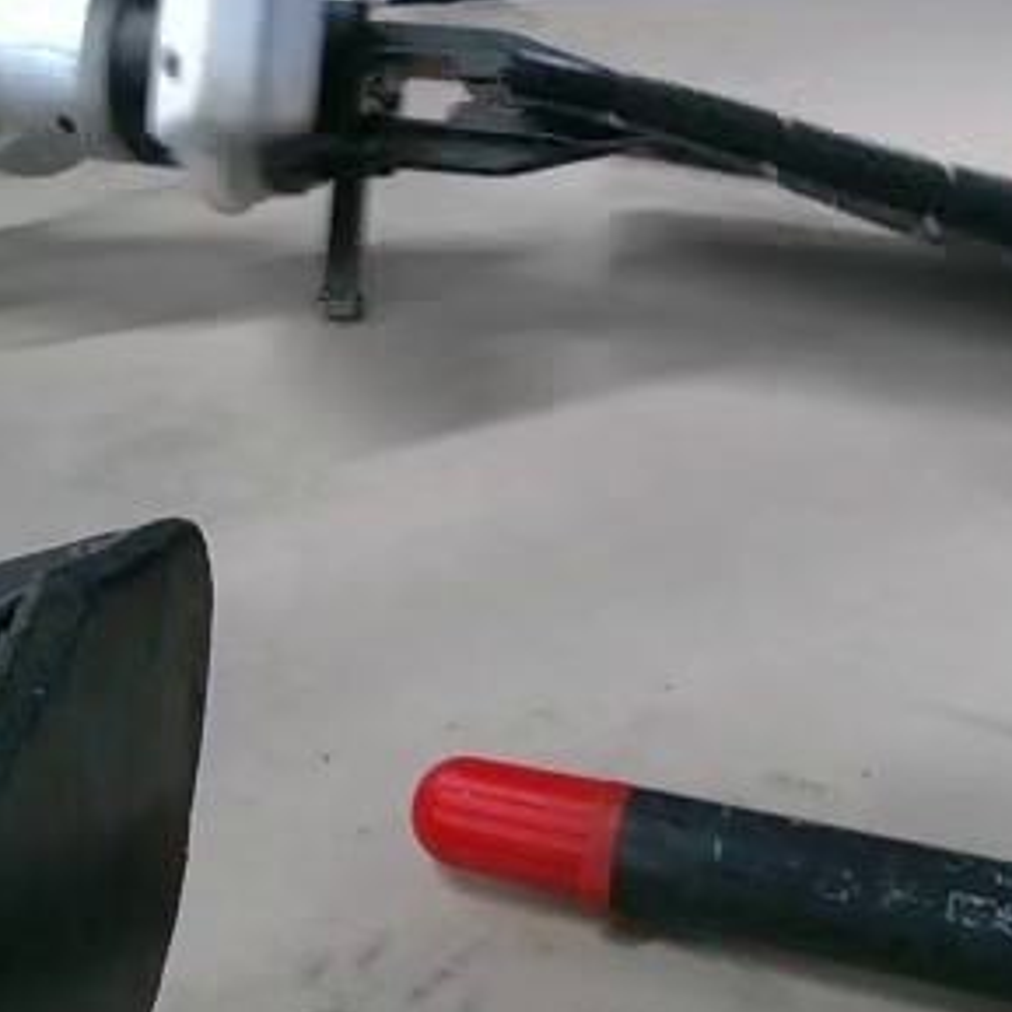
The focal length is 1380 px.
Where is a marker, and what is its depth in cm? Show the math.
Position in the image: (870, 880)
Endpoints: (854, 964), (880, 837)
Size in pixels = sqrt((880 - 854)**2 + (964 - 837)**2) = 130 px
Physical size ~ 1.8 cm
Distance = focal length * physical size / size in pixels = 1380 * 1.8 / 130 = 19.1 cm
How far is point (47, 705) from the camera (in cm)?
7.1
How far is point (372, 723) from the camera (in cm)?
24.3
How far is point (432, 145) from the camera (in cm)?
34.6
